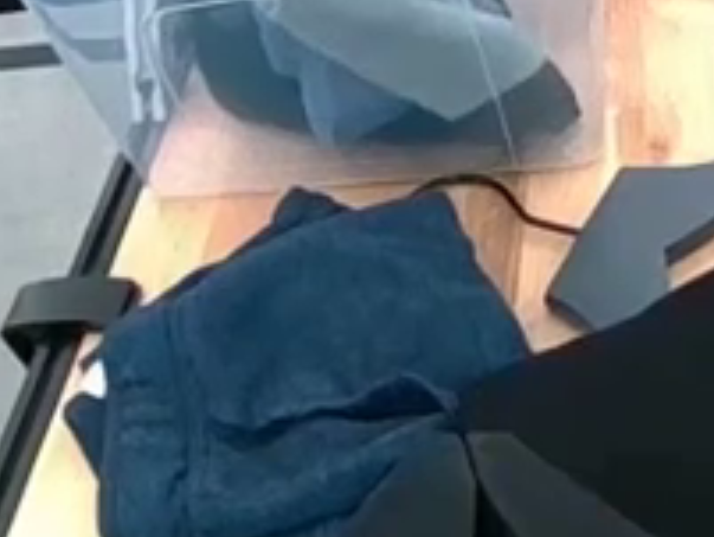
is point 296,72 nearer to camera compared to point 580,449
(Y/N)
N
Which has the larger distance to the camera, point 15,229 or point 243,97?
point 15,229
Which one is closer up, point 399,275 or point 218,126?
point 399,275
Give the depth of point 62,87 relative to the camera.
around 215.7cm
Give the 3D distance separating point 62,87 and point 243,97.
around 176.9cm
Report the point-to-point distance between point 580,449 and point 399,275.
around 11.4cm
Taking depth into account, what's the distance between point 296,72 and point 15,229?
around 153.3cm
